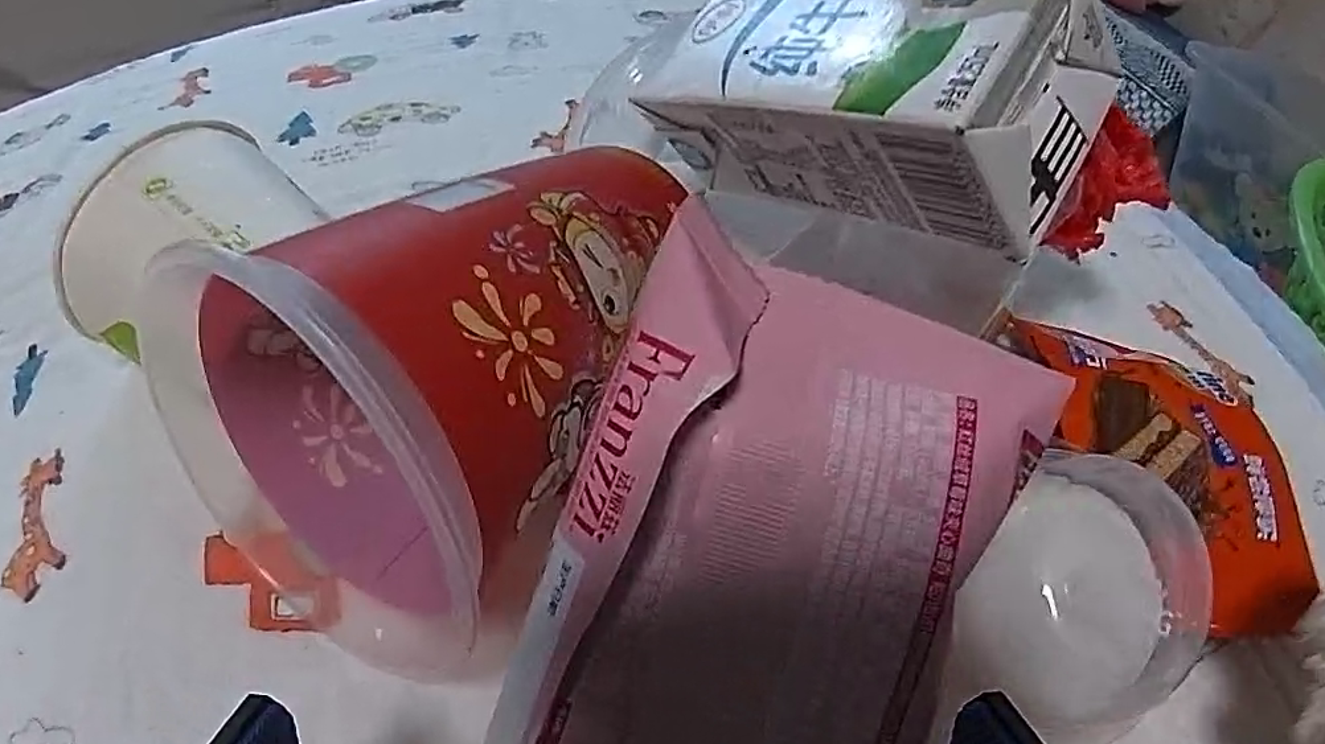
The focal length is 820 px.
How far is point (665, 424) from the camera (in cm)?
10.4
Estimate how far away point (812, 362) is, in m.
0.11
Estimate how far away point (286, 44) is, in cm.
38.5
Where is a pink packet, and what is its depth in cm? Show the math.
Pixel: (710, 728)
Edge pixels: (547, 562), (933, 696)
Apparent size = √((933 − 547)² + (696 − 562)²) = 409 px
Physical size ≈ 5.6 cm
Distance from the camera = focal length × physical size / apparent size = 820 × 5.6 / 409 = 11.2 cm
